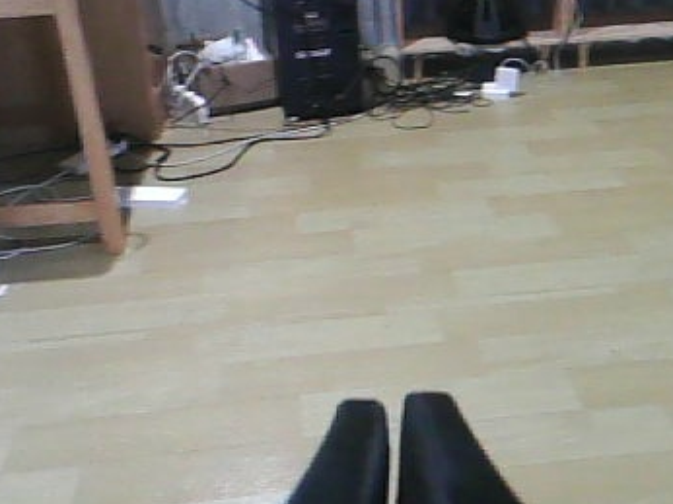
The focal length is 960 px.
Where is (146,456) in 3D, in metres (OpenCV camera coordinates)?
(-0.305, 0.330, 1.600)

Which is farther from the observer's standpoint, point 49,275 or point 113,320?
point 49,275

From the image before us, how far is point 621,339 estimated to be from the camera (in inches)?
71.24

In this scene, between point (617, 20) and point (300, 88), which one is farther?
point (617, 20)

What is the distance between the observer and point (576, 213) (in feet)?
7.602

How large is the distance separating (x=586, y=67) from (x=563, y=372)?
1.909 meters

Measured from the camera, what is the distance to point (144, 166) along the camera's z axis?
2759 mm

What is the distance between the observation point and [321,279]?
210.0cm

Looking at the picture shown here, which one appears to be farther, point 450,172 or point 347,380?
point 450,172

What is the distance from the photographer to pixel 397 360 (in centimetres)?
179.4

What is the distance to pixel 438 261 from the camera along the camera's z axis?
6.990 ft

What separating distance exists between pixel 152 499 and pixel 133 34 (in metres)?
1.666

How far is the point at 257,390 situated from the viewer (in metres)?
1.740

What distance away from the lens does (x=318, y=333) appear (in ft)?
6.230

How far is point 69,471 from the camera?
5.175 feet

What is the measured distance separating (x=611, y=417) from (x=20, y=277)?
132.2 cm

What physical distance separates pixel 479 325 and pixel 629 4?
2214 mm

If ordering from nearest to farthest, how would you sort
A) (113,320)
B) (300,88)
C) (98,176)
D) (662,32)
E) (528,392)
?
(528,392), (113,320), (98,176), (300,88), (662,32)

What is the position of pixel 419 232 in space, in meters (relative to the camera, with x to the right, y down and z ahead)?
(0.195, -0.045, 2.270)

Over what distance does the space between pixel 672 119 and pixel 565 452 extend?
1.630 metres

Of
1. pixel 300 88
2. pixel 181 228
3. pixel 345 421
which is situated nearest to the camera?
pixel 345 421

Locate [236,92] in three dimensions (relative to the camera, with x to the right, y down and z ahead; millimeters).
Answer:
(-320, -511, 3100)

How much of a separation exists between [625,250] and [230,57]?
153.1 cm
